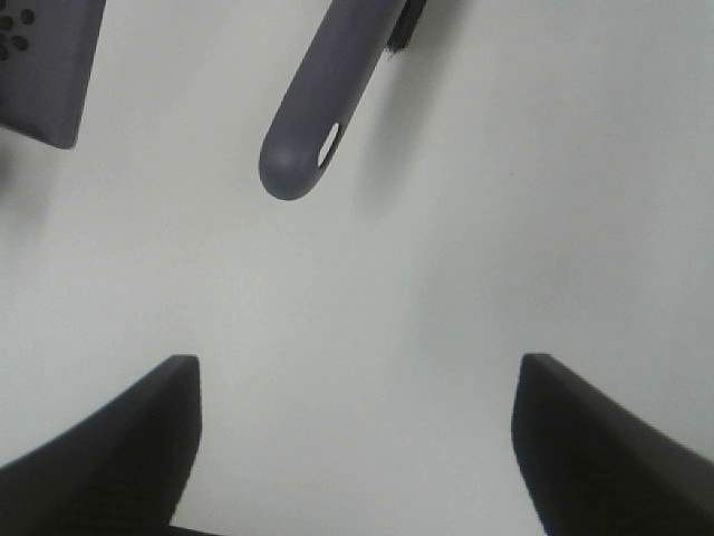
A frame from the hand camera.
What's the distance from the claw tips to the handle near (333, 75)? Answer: 15.7 centimeters
